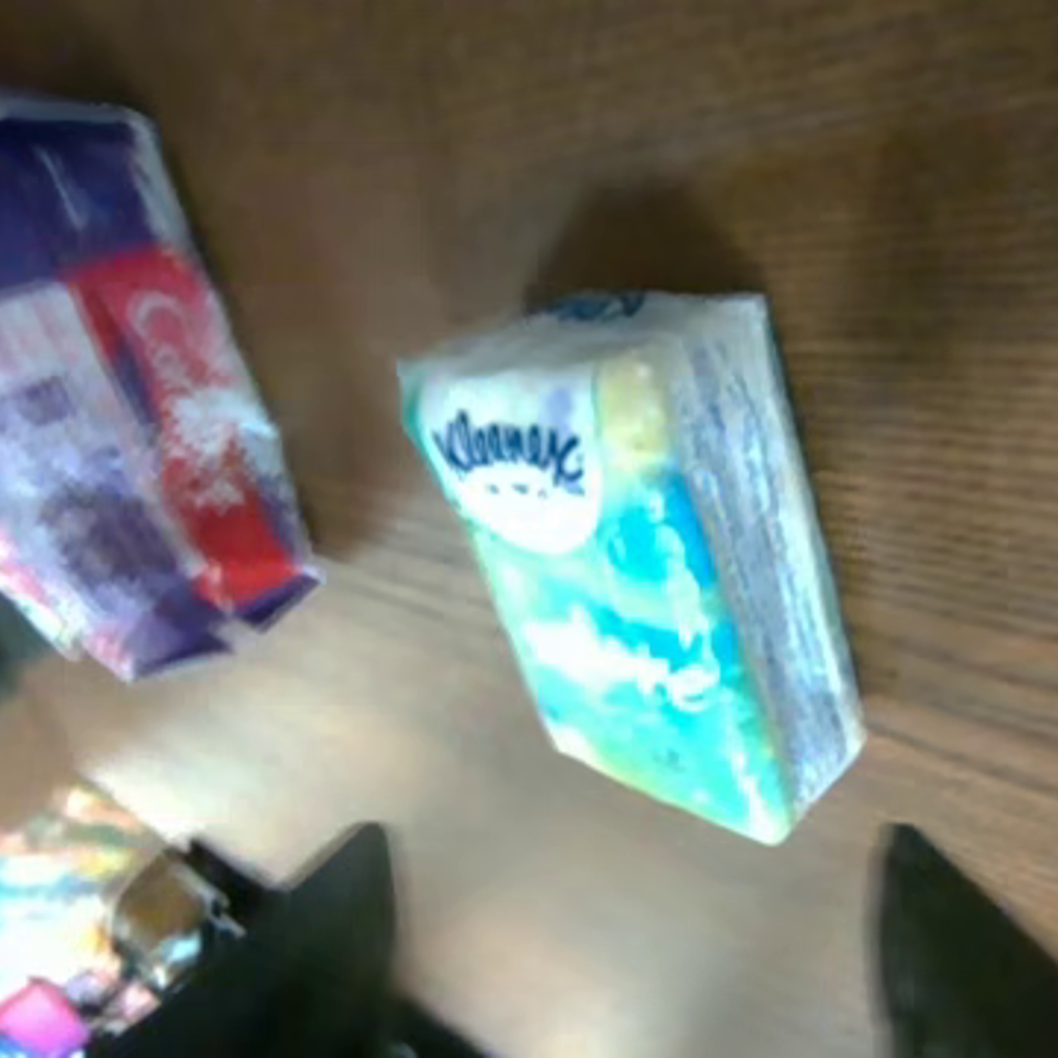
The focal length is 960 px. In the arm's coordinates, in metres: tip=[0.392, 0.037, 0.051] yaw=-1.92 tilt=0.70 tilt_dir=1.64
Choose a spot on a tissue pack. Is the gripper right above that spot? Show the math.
Tissue pack: at (633, 559)
Spot straight below the gripper: (889, 561)
Gap right in the image ~ -0.024 m
Gap up in the image ~ 0.007 m
Image right, in the arm's axes = (cos(yaw), sin(yaw)) = (cos(-1.92), sin(-1.92)) = (-0.342, -0.940)
Image up, in the arm's axes = (-sin(yaw), cos(yaw)) = (0.940, -0.342)
Move = gap right * image right + gap up * image up = -0.024 * (-0.342, -0.940) + 0.007 * (0.940, -0.342) = (0.015, 0.020) m
Goal = tip + move = (0.392, 0.037) + (0.015, 0.020) = (0.407, 0.057) m
Distance to move = sqrt(0.015**2 + 0.020**2) = 0.025 m
Lined up (within 0.02 m)? 0.025 >= 0.02, so no
